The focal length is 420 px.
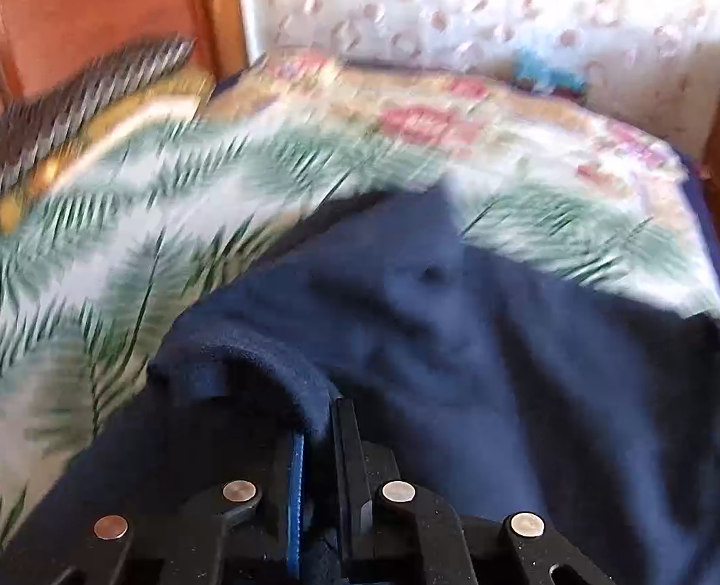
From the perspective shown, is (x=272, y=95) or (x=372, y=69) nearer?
(x=272, y=95)

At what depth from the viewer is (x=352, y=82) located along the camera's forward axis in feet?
3.71

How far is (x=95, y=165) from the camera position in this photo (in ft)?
0.94

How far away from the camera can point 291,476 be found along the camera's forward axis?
8.0 cm

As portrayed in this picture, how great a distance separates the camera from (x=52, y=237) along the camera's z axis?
0.737 feet

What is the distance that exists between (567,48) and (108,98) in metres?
1.83

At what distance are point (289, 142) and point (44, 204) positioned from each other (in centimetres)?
19.9

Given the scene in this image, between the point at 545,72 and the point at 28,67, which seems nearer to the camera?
the point at 28,67

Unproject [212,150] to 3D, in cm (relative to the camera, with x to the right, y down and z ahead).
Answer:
(-11.3, -11.3, 29.9)

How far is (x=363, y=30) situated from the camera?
171.5cm

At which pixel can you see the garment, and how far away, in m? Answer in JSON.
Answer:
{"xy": [488, 359], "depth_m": 0.170}

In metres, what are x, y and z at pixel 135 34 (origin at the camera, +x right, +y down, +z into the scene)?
(-0.552, -0.673, 0.806)

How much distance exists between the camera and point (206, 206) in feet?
0.80

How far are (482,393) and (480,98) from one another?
1128 mm

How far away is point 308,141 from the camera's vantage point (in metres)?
0.30

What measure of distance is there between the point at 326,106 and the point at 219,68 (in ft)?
1.53

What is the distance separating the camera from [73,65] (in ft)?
2.24
